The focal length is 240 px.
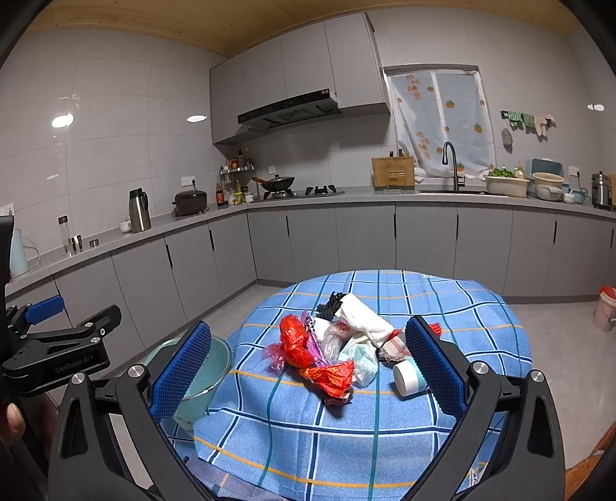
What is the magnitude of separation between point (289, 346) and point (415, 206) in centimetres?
138.4

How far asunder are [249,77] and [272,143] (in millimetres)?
782

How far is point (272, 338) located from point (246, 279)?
1692mm

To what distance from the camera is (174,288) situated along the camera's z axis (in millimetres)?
1405

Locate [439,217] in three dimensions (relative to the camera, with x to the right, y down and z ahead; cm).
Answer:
(85.7, -21.8, 138.0)

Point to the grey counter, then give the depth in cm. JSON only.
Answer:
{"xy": [347, 200], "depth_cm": 160.9}

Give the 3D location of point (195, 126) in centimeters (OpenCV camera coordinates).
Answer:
(-115.1, -127.8, 202.6)

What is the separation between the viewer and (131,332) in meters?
1.09

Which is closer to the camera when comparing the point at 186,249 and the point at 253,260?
the point at 186,249

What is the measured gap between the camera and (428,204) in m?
1.39

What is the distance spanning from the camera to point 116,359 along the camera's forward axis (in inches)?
37.91

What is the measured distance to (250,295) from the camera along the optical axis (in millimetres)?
2054

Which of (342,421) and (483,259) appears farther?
(483,259)

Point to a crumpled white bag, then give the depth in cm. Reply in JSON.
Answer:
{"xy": [365, 318], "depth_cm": 39.6}

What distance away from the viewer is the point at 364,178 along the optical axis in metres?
2.07

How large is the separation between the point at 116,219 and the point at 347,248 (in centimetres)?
183.8

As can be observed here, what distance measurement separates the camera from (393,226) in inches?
60.54

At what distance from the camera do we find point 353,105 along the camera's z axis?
1589 mm

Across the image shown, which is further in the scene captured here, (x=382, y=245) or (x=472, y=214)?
(x=382, y=245)
